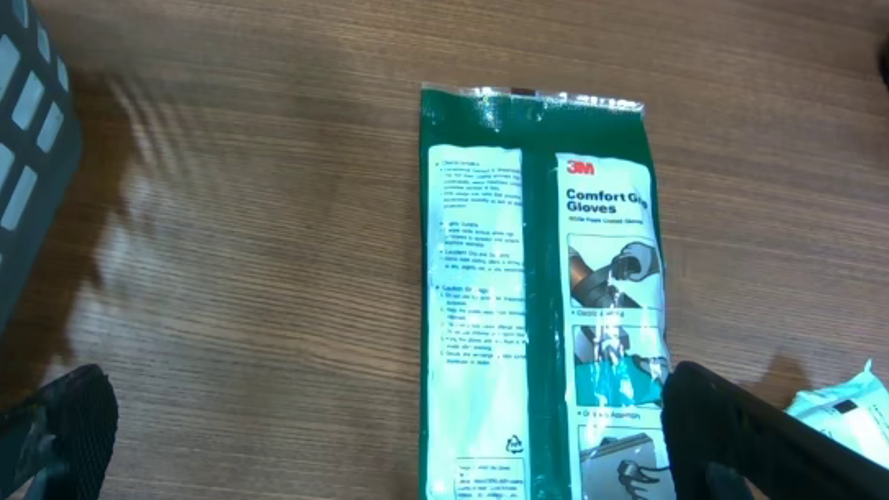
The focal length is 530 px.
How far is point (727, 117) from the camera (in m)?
0.34
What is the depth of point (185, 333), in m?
0.26
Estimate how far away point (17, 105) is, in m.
0.20
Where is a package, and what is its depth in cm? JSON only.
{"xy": [546, 366], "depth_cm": 25.8}
